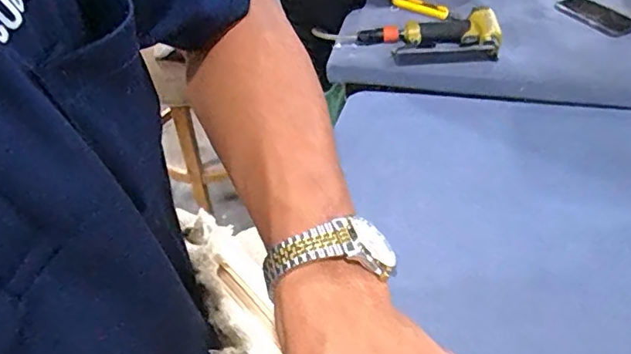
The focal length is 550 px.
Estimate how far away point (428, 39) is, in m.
1.00
